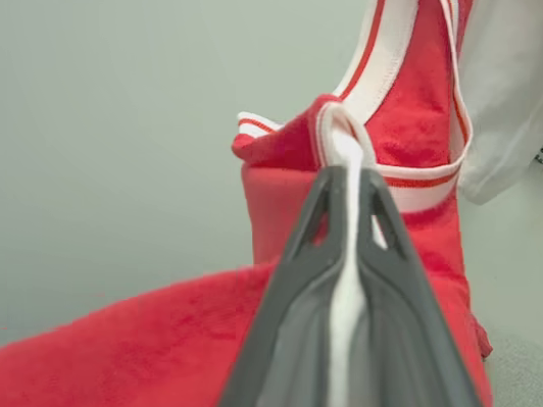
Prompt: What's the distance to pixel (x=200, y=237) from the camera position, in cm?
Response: 93 centimeters.

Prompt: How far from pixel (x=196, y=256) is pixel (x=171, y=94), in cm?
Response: 31 centimeters.

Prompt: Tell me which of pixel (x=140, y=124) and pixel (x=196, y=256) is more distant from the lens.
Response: Pixel (x=196, y=256).

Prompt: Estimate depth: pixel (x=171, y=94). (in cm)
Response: 77 centimeters.

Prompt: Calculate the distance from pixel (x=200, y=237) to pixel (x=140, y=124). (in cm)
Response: 26 centimeters.

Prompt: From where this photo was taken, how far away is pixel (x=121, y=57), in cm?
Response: 69 centimeters.

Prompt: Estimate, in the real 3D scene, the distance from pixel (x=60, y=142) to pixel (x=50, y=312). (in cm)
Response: 26 centimeters.

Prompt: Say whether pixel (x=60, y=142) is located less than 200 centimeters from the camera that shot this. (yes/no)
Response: Yes.

